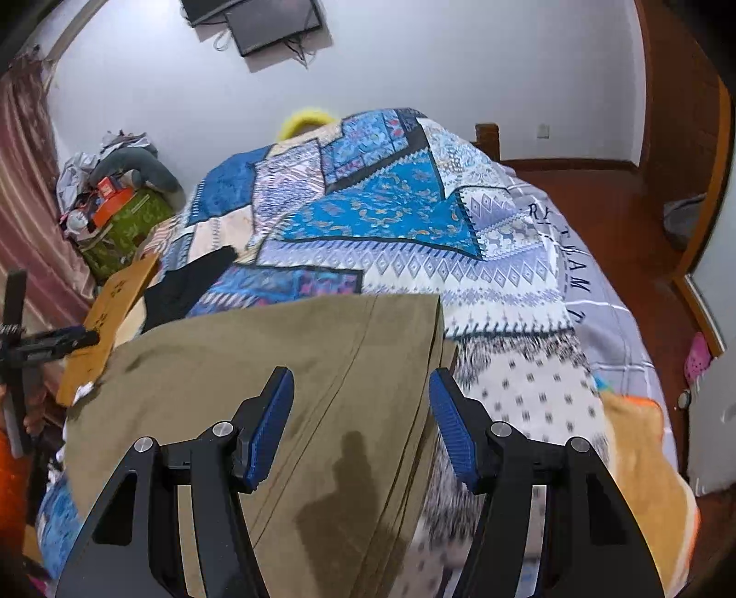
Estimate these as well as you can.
the surface at (278, 277) camera depth (millimetres) = 303
the surface at (405, 372) camera depth (millimetres) = 220
the surface at (504, 92) camera depth (millimetres) = 1001
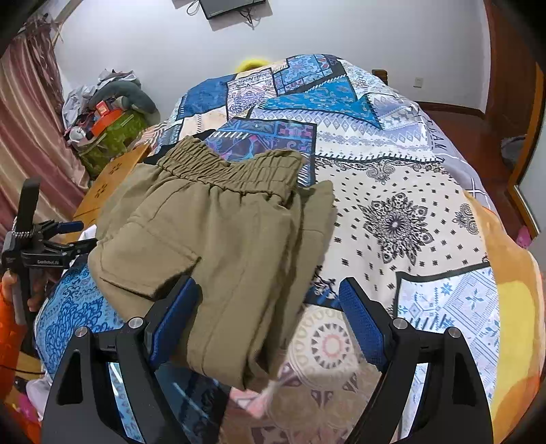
the surface at (348, 135) camera depth (millimetres) = 337
the surface at (408, 328) camera depth (millimetres) = 62
the surface at (160, 62) camera depth (millimetres) = 1079
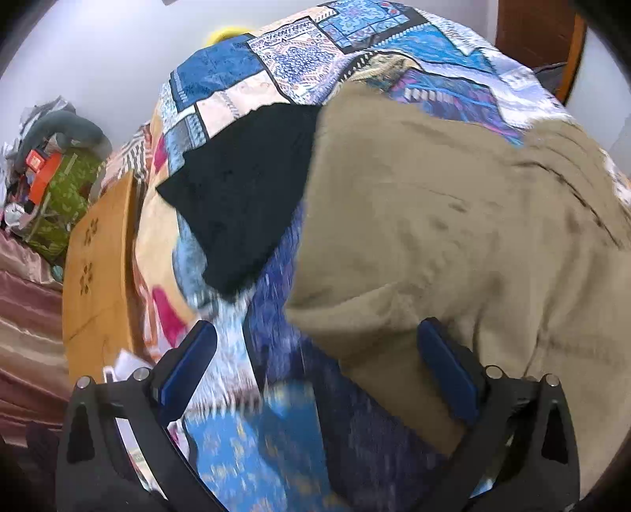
the surface at (225, 237) camera depth (millimetres) = 261
the surface at (117, 245) camera depth (millimetres) = 353
the surface at (268, 253) camera depth (millimetres) = 237
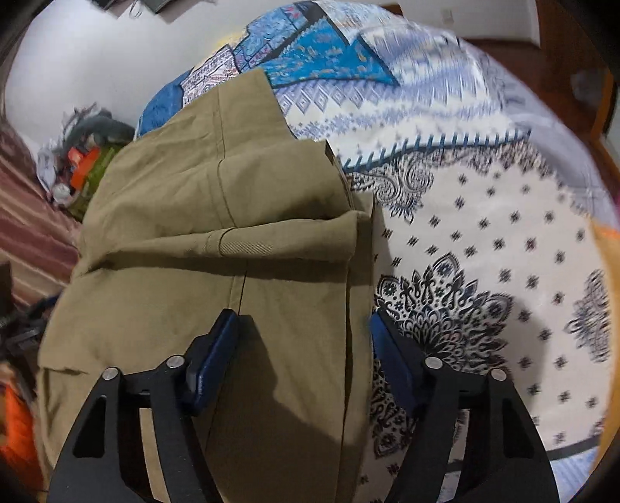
the surface at (485, 139) camera depth (millimetres) = 128
the surface at (384, 365) camera depth (millimetres) = 83
the surface at (502, 265) camera depth (millimetres) = 90
